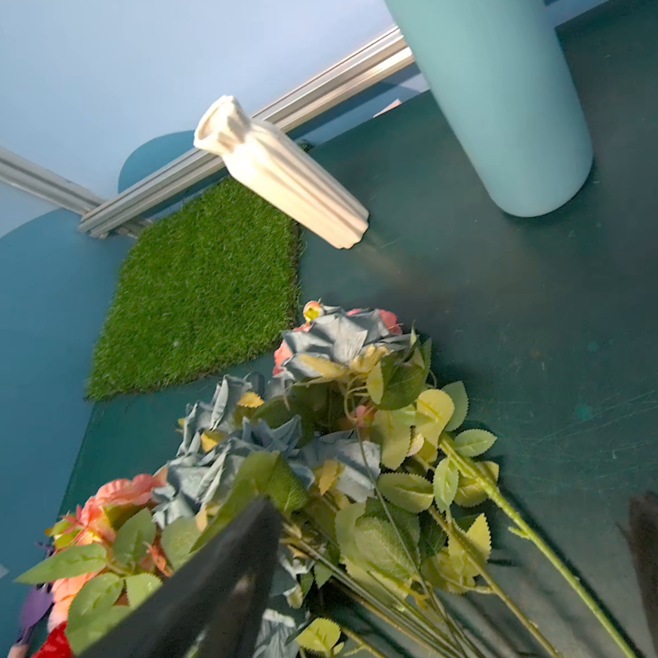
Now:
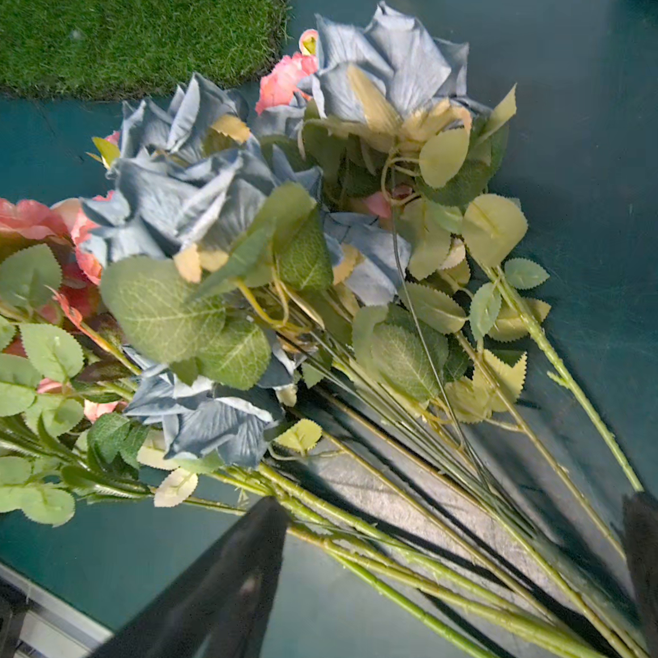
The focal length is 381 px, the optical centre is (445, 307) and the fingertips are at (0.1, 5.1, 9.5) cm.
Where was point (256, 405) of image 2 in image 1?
[281, 612]
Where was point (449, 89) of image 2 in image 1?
[375, 336]
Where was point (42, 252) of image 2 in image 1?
[144, 515]
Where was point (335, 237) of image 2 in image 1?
[319, 458]
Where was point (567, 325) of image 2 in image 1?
[519, 478]
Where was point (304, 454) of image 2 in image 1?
[329, 655]
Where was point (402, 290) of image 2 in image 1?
[377, 483]
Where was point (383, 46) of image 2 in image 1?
[322, 332]
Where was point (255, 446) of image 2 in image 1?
[286, 654]
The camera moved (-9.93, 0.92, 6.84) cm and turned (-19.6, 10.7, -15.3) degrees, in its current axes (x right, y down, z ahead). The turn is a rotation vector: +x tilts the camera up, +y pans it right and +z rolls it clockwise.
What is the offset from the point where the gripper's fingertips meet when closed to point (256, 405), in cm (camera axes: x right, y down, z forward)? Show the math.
In image 1: (281, 612)
Lens distortion: small
Corrected for the turn = (281, 612) rotated by (19.6, -10.7, 15.3) degrees = (170, 405)
Disparity in x = 170 - 256 = -86 px
Pixels from centre = 170 - 445 = -275 px
Depth = (focal length * move right - pixels from centre * move ahead) / disparity = (381 * (-9.93) - (-275) * 6.84) / (-86) = (-3783.33 - (-1881)) / (-86) = -1902.33 / (-86) = 22.1 cm
Right of the camera ≈ -11.0 cm
Down from the camera ≈ 5.3 cm
From the fingertips = (right, down, depth) - fingertips = (-11.0, 5.3, 22.1) - (0.1, 5.1, 9.5) = (-11.1, 0.2, 12.6) cm
Is that point where the fingertips would close? no
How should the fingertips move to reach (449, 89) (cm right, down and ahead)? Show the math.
In image 1: (375, 336)
Lens distortion: small
Corrected for the turn = (375, 336) rotated by (19.6, -10.7, 15.3) degrees = (306, 170)
Disparity in x = 306 - 449 = -143 px
Pixels from centre = 306 - 445 = -139 px
Depth = (focal length * move right - pixels from centre * move ahead) / disparity = (381 * (-9.93) - (-139) * 6.84) / (-143) = (-3783.33 - (-950.76)) / (-143) = -2832.57 / (-143) = 19.8 cm
Right of the camera ≈ 0.2 cm
Down from the camera ≈ -10.5 cm
From the fingertips = (right, down, depth) - fingertips = (0.2, -10.5, 19.8) - (0.1, 5.1, 9.5) = (0.1, -15.6, 10.3) cm
Is that point where the fingertips would close? no
